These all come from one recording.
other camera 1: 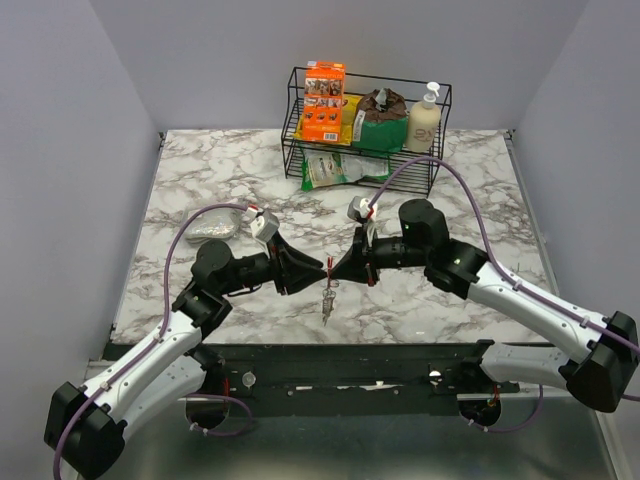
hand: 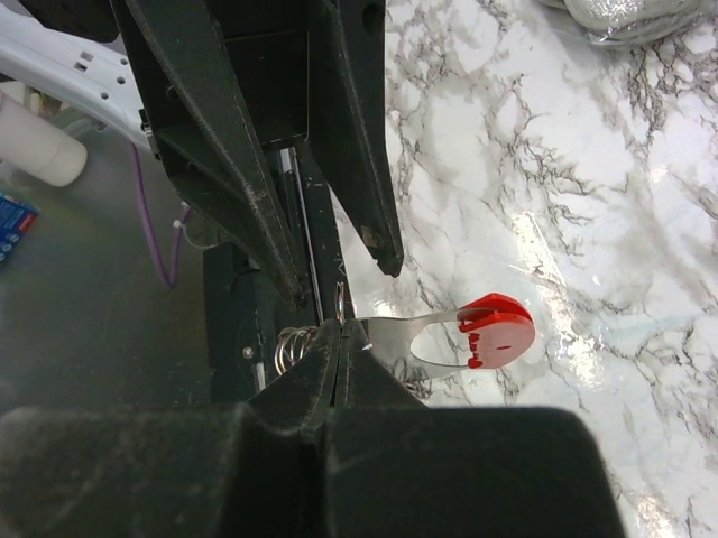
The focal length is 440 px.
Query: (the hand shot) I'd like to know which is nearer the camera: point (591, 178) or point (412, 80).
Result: Point (591, 178)
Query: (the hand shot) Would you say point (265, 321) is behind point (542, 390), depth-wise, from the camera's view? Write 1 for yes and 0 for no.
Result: 1
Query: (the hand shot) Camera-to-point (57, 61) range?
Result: Around 345 mm
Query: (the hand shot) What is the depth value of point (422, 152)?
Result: Around 443 mm
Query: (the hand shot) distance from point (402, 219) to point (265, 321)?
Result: Around 169 mm
